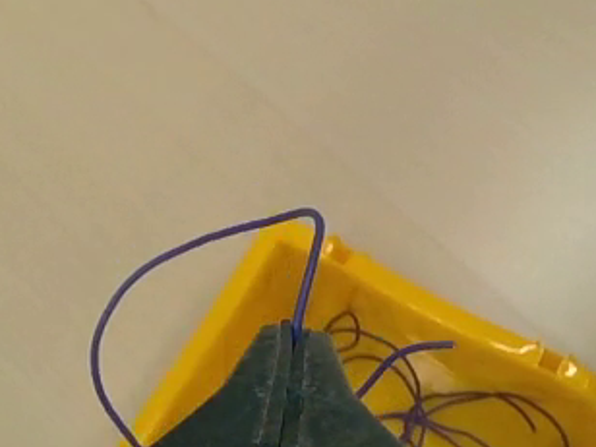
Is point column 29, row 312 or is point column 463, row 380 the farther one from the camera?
point column 29, row 312
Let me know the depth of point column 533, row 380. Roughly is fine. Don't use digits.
eleven inches
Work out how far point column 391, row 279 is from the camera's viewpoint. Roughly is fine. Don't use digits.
eleven inches
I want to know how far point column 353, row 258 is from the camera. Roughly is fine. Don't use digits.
twelve inches
